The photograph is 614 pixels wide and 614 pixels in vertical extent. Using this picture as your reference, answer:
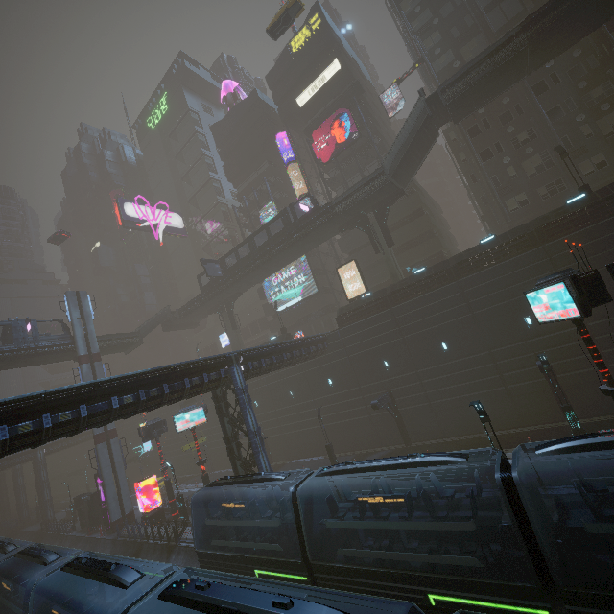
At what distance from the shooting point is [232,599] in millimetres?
6695

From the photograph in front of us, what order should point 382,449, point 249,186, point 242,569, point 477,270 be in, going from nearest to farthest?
point 242,569
point 477,270
point 382,449
point 249,186

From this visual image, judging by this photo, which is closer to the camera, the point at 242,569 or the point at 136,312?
the point at 242,569

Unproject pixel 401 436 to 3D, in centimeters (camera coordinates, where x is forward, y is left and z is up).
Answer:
(2736, -842, -1150)

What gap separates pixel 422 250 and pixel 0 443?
37.6 meters

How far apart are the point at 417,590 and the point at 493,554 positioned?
2776 millimetres

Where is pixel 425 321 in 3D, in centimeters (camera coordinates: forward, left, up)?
(2647, -1022, -128)

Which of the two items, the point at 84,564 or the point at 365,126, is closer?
the point at 84,564

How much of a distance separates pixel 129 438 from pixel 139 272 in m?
39.6

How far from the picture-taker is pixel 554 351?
21.5 m

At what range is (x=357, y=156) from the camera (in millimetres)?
42406

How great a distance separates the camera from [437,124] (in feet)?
97.8

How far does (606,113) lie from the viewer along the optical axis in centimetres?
2769

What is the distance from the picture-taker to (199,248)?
6825cm

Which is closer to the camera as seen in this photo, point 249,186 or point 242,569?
point 242,569

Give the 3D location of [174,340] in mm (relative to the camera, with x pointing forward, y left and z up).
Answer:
(75312, 32596, -8120)

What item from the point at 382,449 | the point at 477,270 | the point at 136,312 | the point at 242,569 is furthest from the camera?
the point at 136,312

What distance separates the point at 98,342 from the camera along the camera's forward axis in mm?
38125

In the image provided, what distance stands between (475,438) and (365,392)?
9811 millimetres

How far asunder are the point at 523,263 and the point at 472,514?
19377mm

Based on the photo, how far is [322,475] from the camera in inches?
516

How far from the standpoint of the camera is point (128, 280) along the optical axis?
3135 inches

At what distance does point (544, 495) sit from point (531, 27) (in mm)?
30613
